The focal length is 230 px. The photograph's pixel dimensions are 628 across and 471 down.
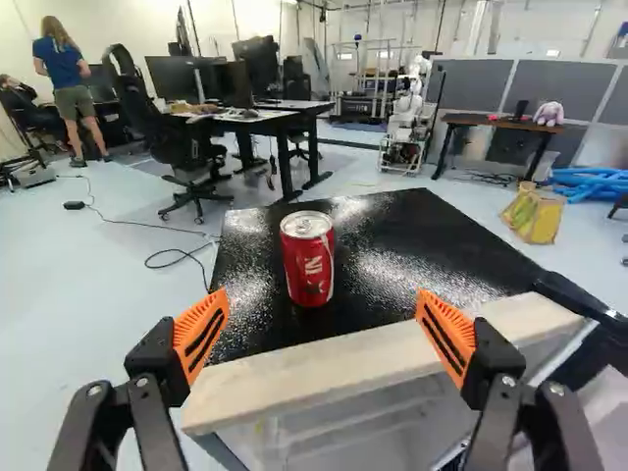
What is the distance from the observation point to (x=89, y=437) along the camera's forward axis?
0.082 m

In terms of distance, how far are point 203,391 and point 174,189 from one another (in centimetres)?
297.4

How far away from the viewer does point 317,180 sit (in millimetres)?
2761

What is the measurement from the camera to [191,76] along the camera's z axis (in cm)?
213.2

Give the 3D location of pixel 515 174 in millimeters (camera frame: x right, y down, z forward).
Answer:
(2327, -861, 2806)

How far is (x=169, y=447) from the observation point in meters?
0.080

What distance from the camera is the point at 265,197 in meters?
2.499

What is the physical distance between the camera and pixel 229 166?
10.827 ft

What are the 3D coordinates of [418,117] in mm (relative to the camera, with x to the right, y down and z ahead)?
(1105, -1487, 2712)

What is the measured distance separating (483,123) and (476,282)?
9.061 feet

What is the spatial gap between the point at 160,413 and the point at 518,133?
364.4 centimetres

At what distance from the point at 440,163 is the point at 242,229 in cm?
307.8

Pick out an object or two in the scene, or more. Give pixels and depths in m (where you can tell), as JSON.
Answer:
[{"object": "black-legged desk", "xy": [284, 107]}, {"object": "red metal drink can", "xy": [308, 264], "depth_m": 0.261}]

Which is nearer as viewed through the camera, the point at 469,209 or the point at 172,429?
the point at 172,429

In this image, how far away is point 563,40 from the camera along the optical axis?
5.014 metres

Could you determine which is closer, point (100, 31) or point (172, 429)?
point (172, 429)

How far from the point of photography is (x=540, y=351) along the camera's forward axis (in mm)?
318

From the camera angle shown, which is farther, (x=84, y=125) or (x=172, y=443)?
(x=84, y=125)
